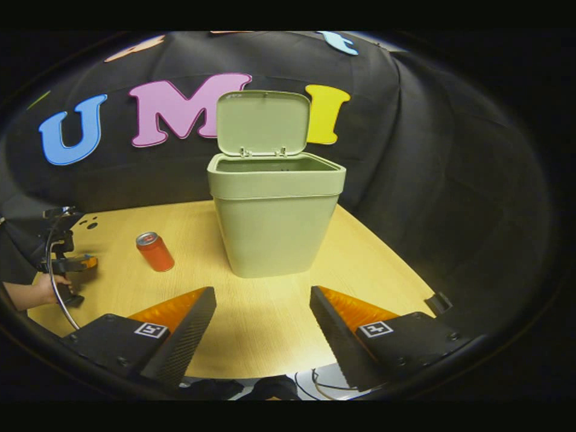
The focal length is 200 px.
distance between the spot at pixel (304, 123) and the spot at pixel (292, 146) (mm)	71
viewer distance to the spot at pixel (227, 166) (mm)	395
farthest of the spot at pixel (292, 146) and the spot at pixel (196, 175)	spot at pixel (196, 175)
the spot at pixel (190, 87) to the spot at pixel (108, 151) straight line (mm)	356
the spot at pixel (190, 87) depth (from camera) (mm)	363
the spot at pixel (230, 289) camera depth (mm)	364
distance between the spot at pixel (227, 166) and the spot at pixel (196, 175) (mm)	279
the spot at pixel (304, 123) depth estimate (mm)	400
